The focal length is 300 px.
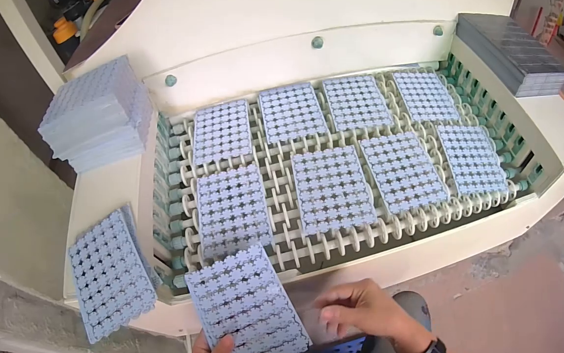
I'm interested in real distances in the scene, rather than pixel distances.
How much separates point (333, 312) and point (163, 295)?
0.849ft

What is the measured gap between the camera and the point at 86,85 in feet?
1.308

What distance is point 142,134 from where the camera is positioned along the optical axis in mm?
461

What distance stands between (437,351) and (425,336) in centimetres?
3.0

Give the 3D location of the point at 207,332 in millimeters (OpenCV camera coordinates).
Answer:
(-99, 202, 348)

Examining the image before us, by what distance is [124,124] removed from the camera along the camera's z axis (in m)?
0.419

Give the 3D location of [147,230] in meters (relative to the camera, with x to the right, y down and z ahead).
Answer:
(-0.206, 0.078, 0.424)

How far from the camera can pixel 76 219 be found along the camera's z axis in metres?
0.419

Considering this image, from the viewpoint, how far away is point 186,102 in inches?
23.58

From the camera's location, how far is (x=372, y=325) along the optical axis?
318mm

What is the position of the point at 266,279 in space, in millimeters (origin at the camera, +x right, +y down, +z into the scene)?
(-21, 136, 384)

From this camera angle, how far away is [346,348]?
109.7 centimetres

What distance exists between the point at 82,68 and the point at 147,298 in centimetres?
46.5

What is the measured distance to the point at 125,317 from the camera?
12.08 inches

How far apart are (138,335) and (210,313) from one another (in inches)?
29.82

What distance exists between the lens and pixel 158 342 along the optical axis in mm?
1011
